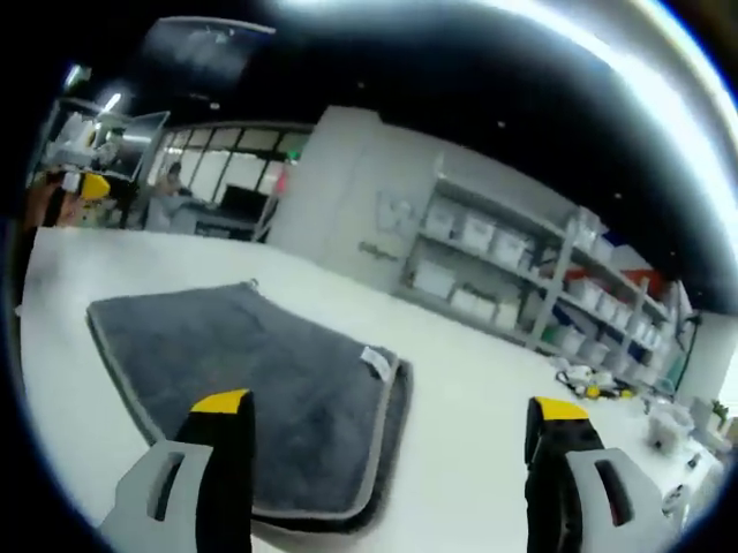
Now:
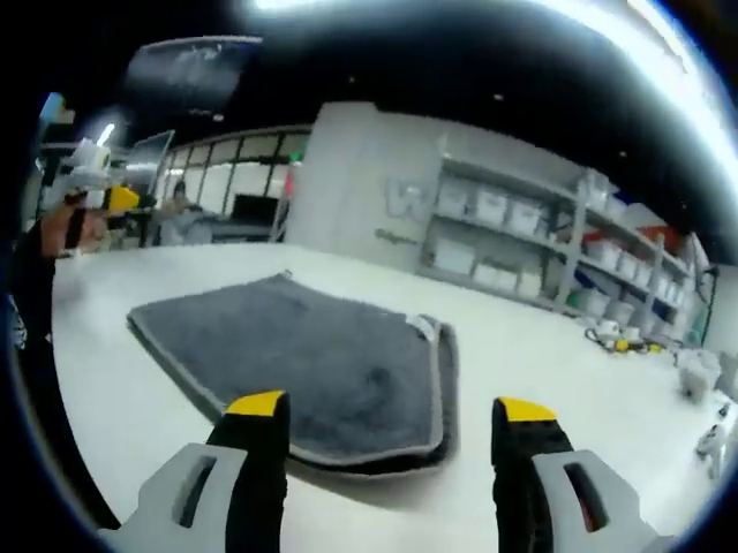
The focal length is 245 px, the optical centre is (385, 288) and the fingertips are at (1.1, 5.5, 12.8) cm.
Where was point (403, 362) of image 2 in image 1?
[348, 403]
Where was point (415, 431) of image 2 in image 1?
[342, 487]
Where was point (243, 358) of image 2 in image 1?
[189, 374]
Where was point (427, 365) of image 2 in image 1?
[373, 410]
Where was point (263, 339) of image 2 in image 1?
[213, 354]
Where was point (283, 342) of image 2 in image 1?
[231, 361]
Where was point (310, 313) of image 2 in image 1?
[266, 332]
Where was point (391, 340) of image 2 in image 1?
[341, 375]
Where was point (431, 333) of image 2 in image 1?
[387, 371]
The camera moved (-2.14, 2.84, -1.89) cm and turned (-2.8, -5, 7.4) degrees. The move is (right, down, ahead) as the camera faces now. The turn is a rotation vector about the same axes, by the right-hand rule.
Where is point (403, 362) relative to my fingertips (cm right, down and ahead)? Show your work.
In image 1: (348, 403)
Lens distortion: too large to triangulate
Depth ≈ 25.4 cm
Right of the camera ≈ 1.9 cm
Down from the camera ≈ 8.0 cm
Offset = (right, down, depth) − fingertips = (1.9, 8.0, 25.4) − (1.1, 5.5, 12.8) = (0.8, 2.5, 12.6) cm
Between the fingers? no
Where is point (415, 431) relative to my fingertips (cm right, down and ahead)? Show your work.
In image 1: (342, 487)
Lens distortion: too large to triangulate
Depth ≈ 15.3 cm
Right of the camera ≈ 2.1 cm
Down from the camera ≈ 10.3 cm
Offset = (right, down, depth) − fingertips = (2.1, 10.3, 15.3) − (1.1, 5.5, 12.8) = (1.0, 4.8, 2.5) cm
Between the fingers? no
